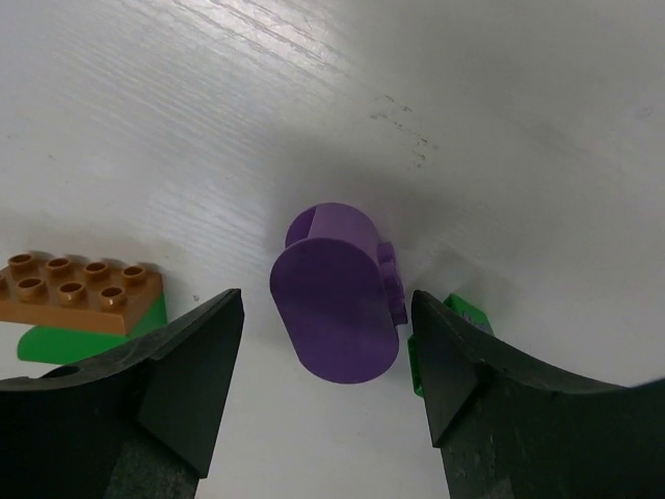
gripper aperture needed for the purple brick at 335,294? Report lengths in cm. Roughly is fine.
4 centimetres
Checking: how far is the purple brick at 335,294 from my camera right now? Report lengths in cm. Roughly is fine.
13 centimetres
